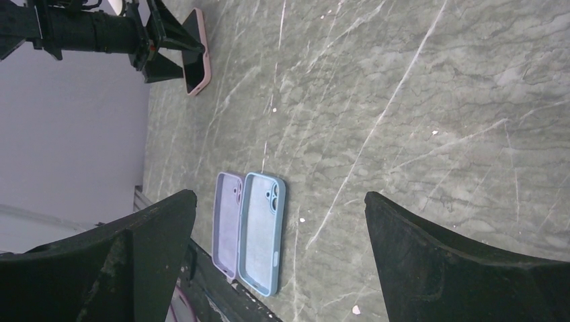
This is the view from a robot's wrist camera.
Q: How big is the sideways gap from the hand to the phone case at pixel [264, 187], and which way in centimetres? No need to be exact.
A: 3 cm left
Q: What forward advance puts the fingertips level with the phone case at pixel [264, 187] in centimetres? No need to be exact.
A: roughly 14 cm
